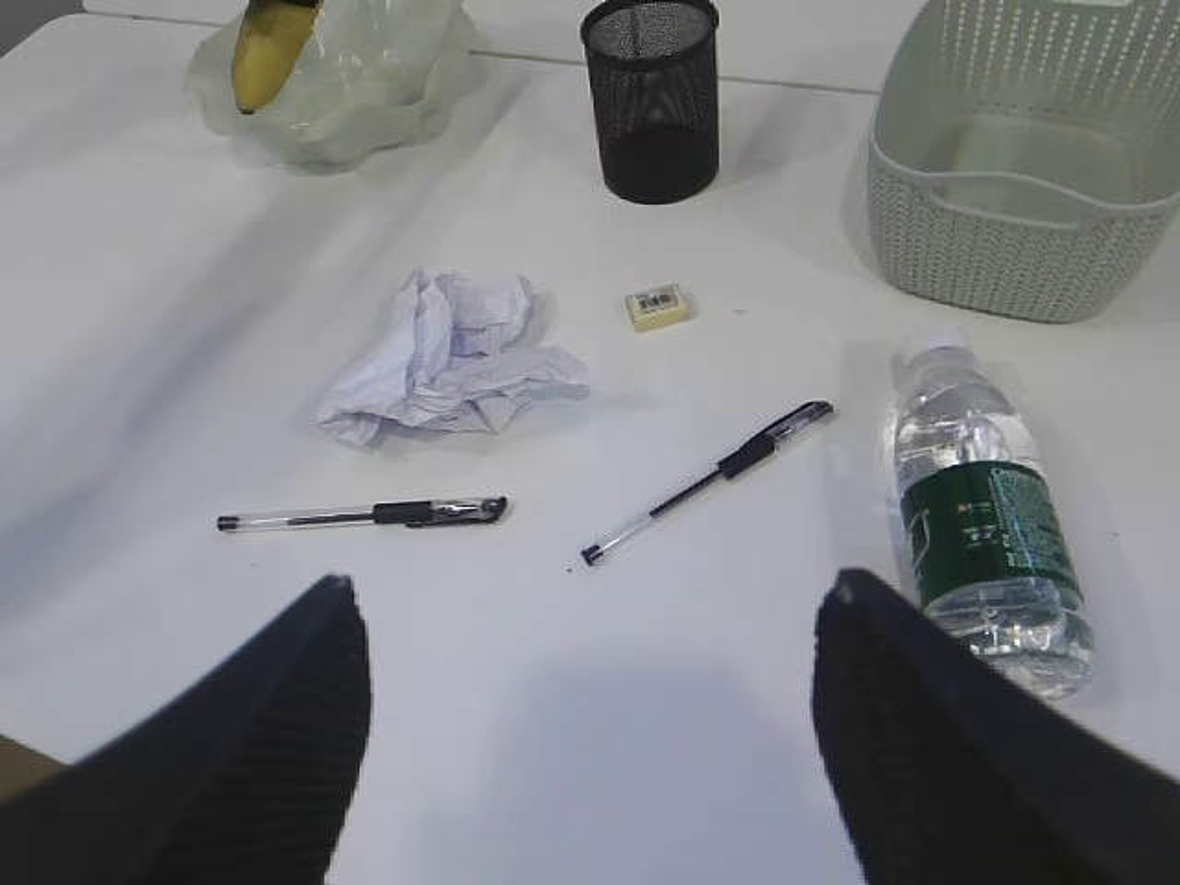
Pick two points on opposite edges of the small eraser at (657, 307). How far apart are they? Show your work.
True size ~ 3.2 cm
Edge pixels: (631, 315), (684, 300)
Size in pixels = sqrt((684 - 631)**2 + (315 - 300)**2) = 55 px
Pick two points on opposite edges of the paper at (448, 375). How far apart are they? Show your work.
True size ~ 9.0 cm
Edge pixels: (440, 277), (454, 431)
Size in pixels = sqrt((454 - 440)**2 + (431 - 277)**2) = 155 px
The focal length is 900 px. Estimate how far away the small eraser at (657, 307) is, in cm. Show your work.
Depth = focal length * true size / size in pixels = 900 * 3.2 / 55 = 52.4 cm
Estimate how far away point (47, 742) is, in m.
0.415
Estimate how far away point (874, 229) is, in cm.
50.8
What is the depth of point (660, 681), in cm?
39.4
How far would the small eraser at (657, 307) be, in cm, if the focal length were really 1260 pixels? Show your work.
Depth = focal length * true size / size in pixels = 1260 * 3.2 / 55 = 73.3 cm
